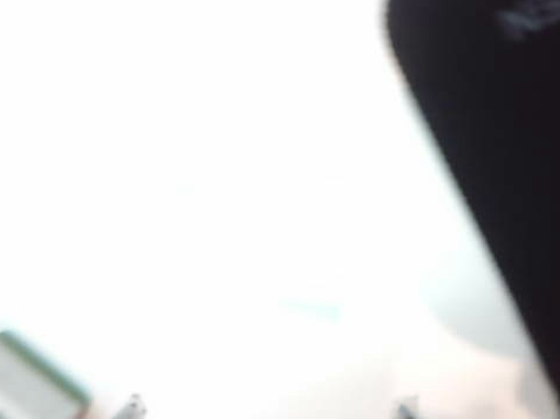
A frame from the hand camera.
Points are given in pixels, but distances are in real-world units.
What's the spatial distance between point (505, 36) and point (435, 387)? 9.1 cm or so.
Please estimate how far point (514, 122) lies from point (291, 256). Roughly 6.7 cm in a straight line.
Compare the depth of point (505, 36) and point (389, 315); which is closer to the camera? It looks like point (505, 36) is nearer.
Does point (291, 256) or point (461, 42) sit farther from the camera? I think point (291, 256).
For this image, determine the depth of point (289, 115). Around 13.4 cm.
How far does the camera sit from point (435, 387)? About 14.2 cm.
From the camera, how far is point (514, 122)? Roughly 11.1 cm from the viewpoint.
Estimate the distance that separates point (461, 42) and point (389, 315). 7.1 cm or so.
